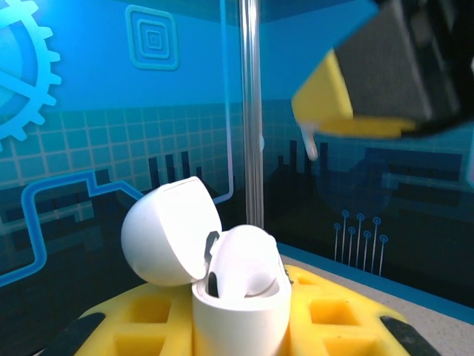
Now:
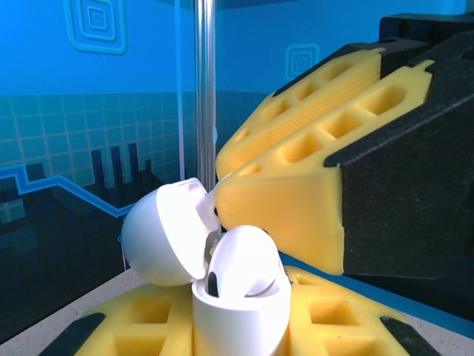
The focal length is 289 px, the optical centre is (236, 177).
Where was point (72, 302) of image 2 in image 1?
hidden
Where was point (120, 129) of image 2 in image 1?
[173, 138]
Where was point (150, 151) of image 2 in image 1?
[201, 159]
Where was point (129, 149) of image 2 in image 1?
[181, 157]
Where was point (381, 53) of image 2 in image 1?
moved
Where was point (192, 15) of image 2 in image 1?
[238, 31]
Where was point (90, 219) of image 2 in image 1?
hidden
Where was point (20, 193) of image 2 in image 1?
[90, 195]
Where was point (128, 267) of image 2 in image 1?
hidden
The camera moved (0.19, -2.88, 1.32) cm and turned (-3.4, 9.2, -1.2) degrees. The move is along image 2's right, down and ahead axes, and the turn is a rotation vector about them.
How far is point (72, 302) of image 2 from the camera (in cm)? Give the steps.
Same point in image 1: hidden, so can't triangulate
Depth: about 57.6 cm
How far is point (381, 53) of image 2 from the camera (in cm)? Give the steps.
Same point in image 1: it moved, so can't triangulate
Depth: about 8.9 cm
